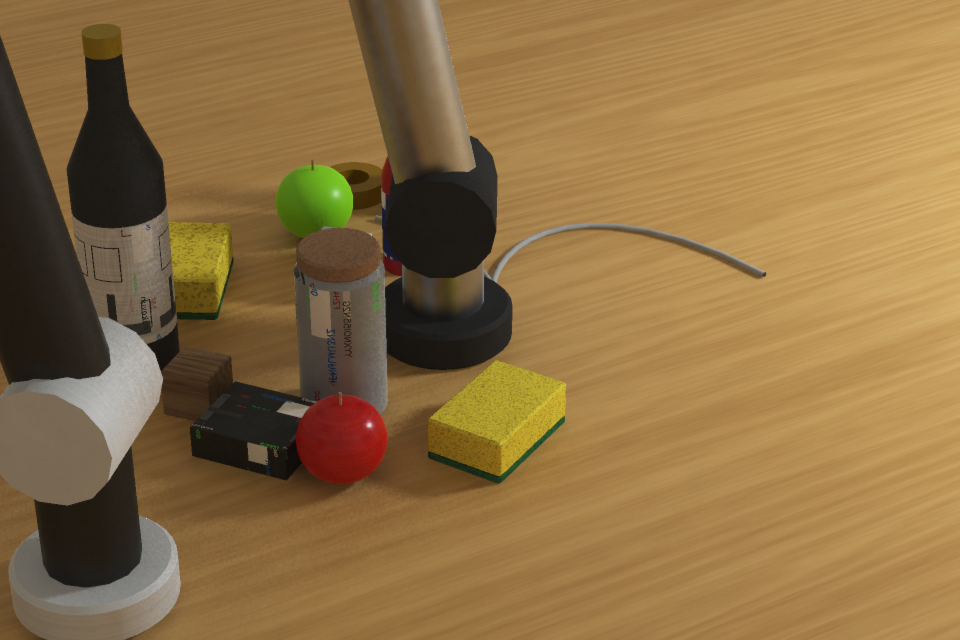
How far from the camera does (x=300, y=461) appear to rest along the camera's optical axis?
5.052 feet

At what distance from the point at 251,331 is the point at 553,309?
10.48 inches

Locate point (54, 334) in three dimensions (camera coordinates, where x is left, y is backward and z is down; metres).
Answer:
(0.272, -1.260, 0.009)

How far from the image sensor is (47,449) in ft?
4.20

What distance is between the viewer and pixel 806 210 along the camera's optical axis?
1909 millimetres

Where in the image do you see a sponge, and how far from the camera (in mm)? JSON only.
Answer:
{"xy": [496, 421], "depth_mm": 1527}

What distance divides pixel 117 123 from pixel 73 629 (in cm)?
41.1

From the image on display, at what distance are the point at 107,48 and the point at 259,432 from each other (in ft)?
1.04

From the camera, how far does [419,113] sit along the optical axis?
1.56 m

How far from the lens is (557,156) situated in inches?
79.04

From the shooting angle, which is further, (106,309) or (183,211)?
(183,211)

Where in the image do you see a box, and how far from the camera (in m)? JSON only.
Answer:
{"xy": [251, 430], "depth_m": 1.532}

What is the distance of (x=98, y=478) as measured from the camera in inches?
50.57

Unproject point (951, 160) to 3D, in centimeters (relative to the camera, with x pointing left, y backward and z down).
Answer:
(-47.9, -200.3, -16.2)

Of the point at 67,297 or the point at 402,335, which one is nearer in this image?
the point at 67,297

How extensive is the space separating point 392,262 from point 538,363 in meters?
0.20

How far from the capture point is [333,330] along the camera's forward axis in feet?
5.03

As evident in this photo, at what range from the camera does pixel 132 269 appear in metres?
1.58

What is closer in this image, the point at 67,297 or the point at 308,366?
the point at 67,297
